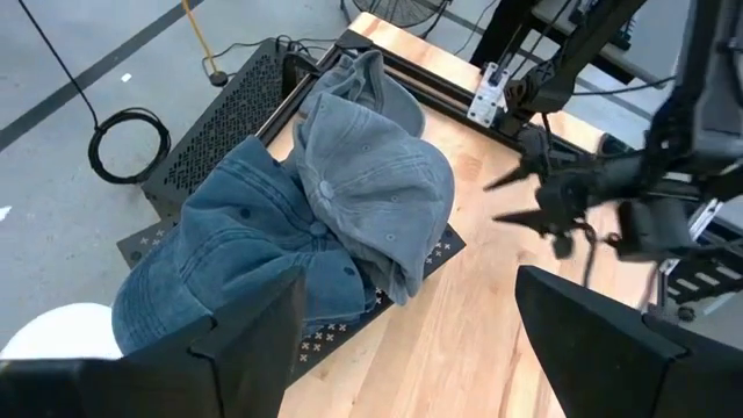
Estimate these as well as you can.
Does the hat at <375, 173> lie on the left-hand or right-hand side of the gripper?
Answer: Left.
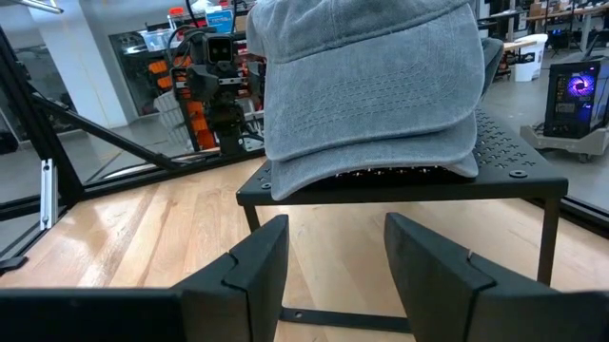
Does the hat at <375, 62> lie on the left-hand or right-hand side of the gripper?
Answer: Right.
